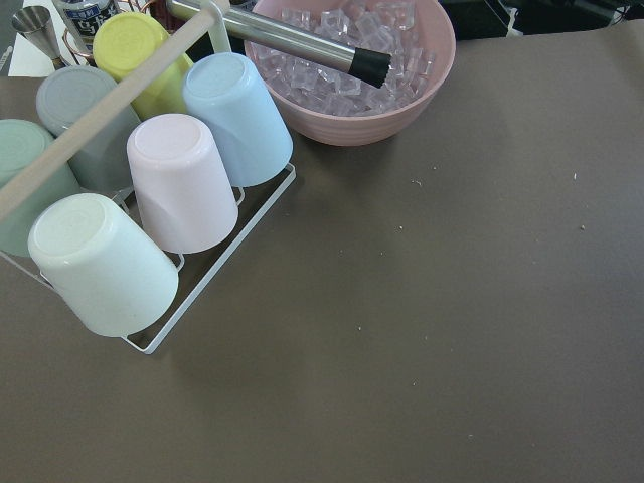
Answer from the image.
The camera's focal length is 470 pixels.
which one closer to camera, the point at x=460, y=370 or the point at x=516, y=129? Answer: The point at x=460, y=370 is nearer the lens.
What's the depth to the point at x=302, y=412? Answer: Depth: 396mm.
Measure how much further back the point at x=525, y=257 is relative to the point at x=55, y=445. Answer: About 70mm.
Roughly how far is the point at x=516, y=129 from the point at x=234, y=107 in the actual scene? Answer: 336mm
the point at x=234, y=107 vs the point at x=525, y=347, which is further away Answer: the point at x=525, y=347
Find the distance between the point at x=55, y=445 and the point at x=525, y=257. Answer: Roughly 450mm.
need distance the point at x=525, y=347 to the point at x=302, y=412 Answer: Around 206mm.
